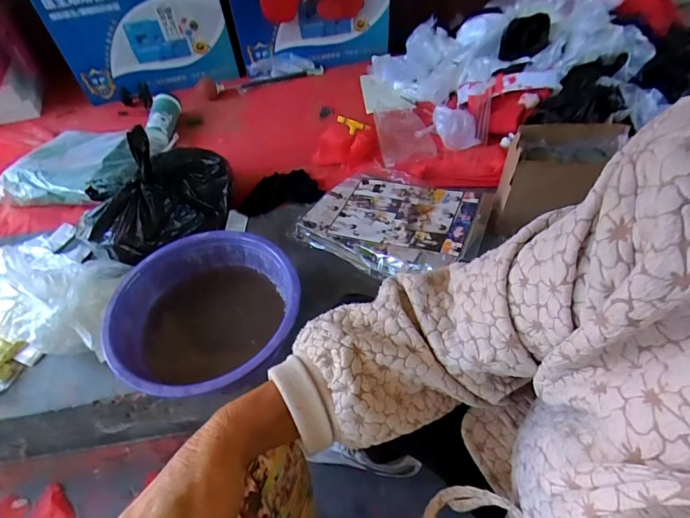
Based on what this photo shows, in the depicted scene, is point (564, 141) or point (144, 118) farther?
point (144, 118)

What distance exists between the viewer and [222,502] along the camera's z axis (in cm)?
24.3

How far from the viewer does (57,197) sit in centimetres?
90.0

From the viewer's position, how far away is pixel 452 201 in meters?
0.79

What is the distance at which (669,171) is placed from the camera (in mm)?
161

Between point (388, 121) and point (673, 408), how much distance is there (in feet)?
3.06

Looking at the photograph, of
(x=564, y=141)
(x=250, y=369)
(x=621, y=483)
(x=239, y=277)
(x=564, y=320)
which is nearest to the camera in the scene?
(x=621, y=483)

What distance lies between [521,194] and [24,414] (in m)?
0.90

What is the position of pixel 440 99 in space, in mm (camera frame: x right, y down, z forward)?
(269, -449, 1147)

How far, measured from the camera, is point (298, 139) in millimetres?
1076

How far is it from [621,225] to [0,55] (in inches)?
60.65

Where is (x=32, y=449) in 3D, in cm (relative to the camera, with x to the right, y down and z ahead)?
(-56.2, 34.4, 73.4)

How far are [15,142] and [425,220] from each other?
1134 millimetres

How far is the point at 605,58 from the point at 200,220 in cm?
118.1

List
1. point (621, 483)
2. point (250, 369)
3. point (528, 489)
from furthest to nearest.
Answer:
point (250, 369), point (528, 489), point (621, 483)

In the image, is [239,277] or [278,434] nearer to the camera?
[278,434]

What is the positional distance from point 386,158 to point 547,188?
0.36 m

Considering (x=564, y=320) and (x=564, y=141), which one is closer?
(x=564, y=320)

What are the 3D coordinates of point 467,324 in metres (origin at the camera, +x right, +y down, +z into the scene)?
(0.085, 0.045, 0.281)

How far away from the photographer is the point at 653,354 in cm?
19.1

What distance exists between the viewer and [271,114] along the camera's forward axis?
1.12 metres

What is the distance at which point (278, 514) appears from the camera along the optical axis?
32.0 cm

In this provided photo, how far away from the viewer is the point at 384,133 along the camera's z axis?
0.96 m
